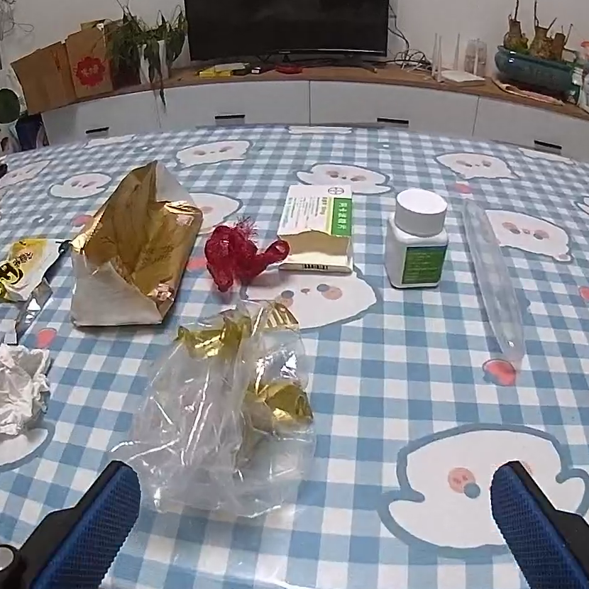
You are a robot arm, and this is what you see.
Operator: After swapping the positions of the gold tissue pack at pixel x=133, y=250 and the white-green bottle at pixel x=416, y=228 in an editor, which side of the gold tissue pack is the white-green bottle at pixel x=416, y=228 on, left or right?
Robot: Left
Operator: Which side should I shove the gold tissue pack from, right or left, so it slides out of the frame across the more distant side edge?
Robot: Left
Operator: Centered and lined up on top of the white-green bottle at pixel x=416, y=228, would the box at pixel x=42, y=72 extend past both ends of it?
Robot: Yes
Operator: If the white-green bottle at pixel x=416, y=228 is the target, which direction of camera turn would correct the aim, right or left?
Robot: Right
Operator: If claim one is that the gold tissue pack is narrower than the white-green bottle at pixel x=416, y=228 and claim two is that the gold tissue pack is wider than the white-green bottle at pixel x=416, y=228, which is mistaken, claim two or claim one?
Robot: Claim one
